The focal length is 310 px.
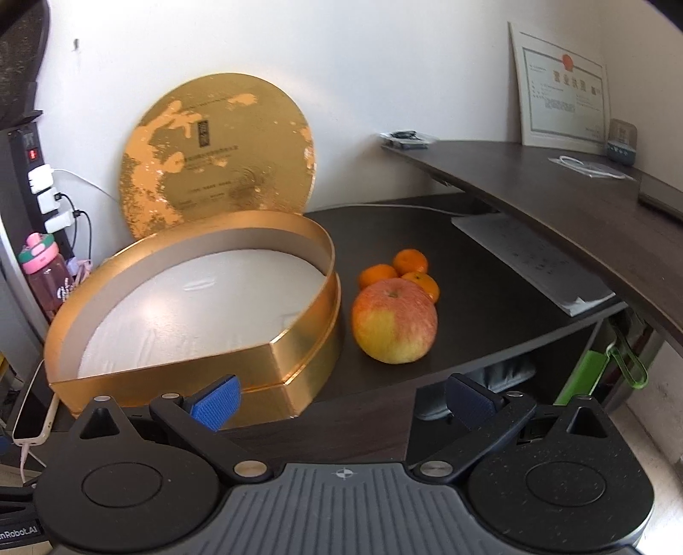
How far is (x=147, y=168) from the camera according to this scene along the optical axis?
1.420 feet

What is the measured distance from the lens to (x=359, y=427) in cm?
31.3

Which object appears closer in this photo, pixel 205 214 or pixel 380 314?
pixel 380 314

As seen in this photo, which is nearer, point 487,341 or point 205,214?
point 487,341

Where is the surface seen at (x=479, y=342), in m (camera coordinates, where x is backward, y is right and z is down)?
(-0.304, 0.137, 0.043)

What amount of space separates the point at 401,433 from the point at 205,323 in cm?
26.1

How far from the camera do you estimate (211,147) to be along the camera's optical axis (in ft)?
1.448

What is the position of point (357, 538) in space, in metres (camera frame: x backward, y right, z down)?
(-0.039, 0.002, 0.037)

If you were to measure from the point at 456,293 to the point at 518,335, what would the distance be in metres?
0.095

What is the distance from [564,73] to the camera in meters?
0.513

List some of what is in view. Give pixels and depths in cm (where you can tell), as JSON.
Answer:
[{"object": "power strip", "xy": [43, 188]}, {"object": "dark desk", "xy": [491, 308], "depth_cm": 34.4}, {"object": "apple", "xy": [395, 320], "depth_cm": 25.9}, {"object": "round gold lid", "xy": [218, 158], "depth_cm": 44.8}, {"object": "framed certificate", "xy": [564, 86], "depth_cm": 53.1}, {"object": "open gold box", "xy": [273, 363], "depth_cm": 21.7}]

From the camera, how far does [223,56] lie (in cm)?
41.8

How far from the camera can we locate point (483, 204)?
1.831 feet

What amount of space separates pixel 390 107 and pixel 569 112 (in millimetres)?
511

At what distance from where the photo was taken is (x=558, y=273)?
0.379 meters

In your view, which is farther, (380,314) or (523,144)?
(523,144)

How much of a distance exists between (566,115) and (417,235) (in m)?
0.594

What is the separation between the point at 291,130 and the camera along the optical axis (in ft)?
1.482
